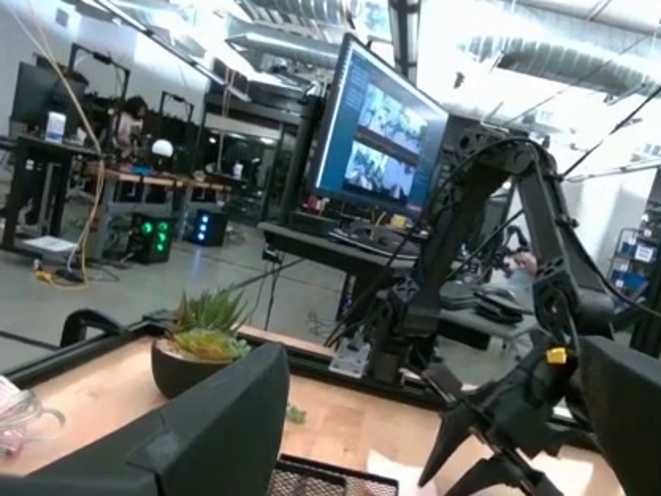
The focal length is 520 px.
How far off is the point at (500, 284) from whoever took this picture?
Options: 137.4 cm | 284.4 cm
137.4 cm
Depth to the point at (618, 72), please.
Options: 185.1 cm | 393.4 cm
393.4 cm
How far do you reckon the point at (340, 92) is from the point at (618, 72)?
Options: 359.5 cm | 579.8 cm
359.5 cm
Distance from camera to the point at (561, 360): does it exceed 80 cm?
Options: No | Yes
No
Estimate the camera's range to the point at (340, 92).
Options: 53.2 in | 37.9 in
53.2 in
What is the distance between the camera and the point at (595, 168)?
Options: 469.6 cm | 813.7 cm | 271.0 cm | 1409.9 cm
469.6 cm
